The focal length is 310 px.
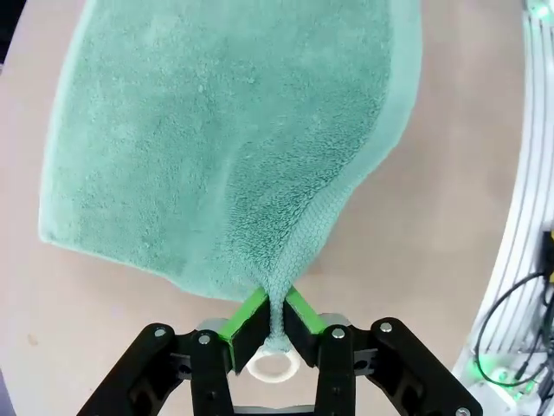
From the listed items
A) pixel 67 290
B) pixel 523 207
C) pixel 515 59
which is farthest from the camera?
pixel 523 207

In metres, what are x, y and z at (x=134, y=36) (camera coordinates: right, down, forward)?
(-0.133, -0.166, 0.241)

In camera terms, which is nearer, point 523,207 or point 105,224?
point 105,224

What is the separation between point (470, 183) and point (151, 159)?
0.284 m

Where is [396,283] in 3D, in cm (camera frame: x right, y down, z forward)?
(10.7, 6.2, 26.1)

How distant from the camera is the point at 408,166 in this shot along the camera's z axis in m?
0.247

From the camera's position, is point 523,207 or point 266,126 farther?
point 523,207

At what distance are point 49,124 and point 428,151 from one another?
0.367m

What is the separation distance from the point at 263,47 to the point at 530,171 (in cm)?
43.1

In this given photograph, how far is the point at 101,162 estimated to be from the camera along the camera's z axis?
259 mm

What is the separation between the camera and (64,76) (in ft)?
0.817

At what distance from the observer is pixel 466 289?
259mm

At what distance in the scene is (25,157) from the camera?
0.862 ft

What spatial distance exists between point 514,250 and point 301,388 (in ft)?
1.246

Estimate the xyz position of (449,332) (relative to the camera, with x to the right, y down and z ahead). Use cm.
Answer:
(17.3, 11.8, 26.5)

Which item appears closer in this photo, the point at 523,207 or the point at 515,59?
the point at 515,59

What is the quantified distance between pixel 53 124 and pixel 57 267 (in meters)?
0.151

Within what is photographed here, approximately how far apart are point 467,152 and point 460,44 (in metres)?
0.105

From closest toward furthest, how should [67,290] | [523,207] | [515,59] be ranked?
[515,59] → [67,290] → [523,207]

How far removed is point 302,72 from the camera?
0.237m

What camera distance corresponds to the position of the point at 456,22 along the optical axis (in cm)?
22.4

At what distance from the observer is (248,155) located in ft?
0.804

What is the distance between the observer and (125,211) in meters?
0.263
